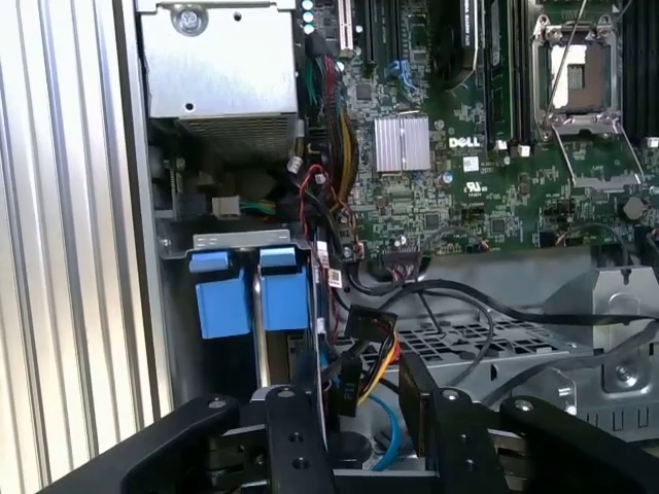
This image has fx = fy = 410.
Does the camera see the surface at x=533, y=290 at a greater distance than the surface at x=599, y=340?
Yes
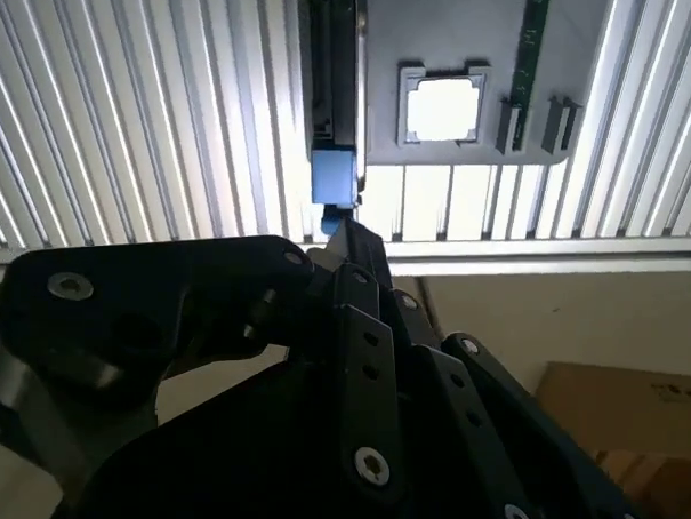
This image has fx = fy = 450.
Does the camera see the surface at x=252, y=194 at a greater distance than the surface at x=274, y=316?
Yes
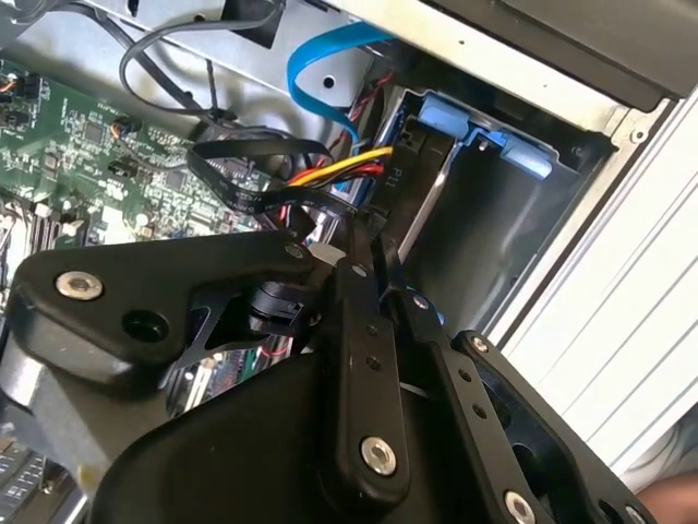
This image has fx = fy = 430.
Does the camera see the surface at x=531, y=182 at a greater distance than the surface at x=634, y=72?
Yes
